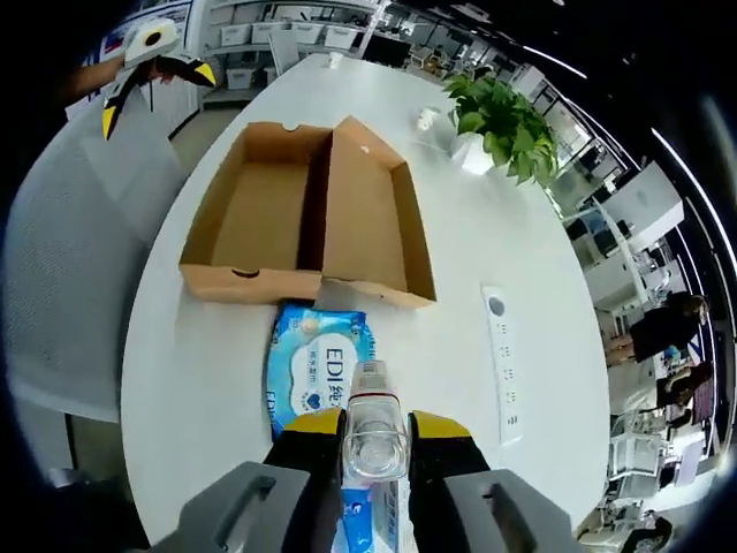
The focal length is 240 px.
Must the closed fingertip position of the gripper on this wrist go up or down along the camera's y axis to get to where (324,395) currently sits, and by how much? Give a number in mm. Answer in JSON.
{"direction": "down", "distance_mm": 47}

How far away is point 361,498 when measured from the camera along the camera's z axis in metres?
0.186

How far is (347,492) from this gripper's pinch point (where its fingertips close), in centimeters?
15.6

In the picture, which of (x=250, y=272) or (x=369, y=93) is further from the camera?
(x=369, y=93)

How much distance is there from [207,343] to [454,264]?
408 mm

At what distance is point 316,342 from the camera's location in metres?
0.255

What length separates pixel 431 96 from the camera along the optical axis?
914 millimetres

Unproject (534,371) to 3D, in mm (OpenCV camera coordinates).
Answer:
(315, 150, 398)

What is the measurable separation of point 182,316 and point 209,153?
1.148 feet

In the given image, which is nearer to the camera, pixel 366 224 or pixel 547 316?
pixel 366 224

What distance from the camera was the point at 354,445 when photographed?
0.271 ft

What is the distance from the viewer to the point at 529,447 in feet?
1.072

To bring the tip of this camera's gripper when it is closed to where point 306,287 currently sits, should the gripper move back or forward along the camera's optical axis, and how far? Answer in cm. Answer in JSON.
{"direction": "forward", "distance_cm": 11.6}

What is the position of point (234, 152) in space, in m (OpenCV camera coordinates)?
(-0.217, -0.219, 0.275)

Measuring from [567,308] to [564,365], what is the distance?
0.182 meters

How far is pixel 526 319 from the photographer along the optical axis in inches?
17.42

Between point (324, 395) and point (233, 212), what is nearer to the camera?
point (324, 395)

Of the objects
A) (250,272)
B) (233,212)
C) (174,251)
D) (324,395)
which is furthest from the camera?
(233,212)

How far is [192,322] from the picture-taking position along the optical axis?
242mm

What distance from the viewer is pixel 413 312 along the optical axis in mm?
353

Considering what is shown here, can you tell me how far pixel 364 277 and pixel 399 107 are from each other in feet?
2.542

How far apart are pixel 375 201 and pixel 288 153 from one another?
0.194m

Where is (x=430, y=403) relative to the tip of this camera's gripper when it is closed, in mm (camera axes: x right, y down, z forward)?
(61, 92, 179)

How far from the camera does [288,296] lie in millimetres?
261

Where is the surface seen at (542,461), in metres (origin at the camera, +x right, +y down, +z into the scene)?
(0.338, 0.336, 0.324)

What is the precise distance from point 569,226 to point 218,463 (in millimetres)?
4218

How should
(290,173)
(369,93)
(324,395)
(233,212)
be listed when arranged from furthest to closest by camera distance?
1. (369,93)
2. (290,173)
3. (233,212)
4. (324,395)
